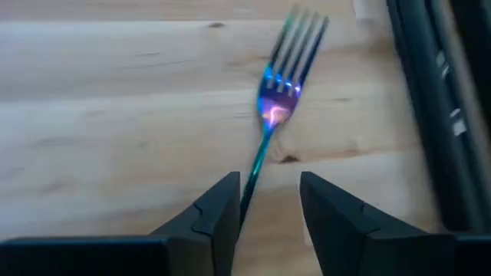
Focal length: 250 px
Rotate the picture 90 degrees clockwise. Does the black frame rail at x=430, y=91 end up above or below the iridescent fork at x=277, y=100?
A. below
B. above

A

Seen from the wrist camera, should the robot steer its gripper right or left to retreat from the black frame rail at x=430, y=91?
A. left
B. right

A

